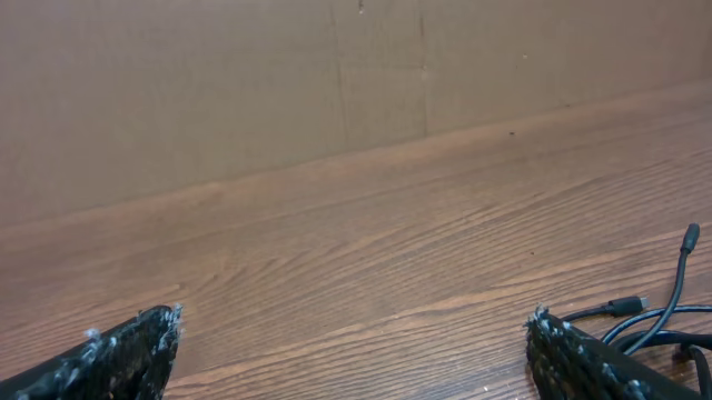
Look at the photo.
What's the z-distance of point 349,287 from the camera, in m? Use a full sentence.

The camera sees point 349,287 at a depth of 0.349 metres.

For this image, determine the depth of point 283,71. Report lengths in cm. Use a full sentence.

The distance between the lens and point 283,71 is 55.6 centimetres.

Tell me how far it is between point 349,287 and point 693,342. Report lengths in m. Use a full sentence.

The distance separating point 349,287 and point 693,342 is roughly 0.254 metres.

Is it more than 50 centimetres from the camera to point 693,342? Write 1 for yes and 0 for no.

0

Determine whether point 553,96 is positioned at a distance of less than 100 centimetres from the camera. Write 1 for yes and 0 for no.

1

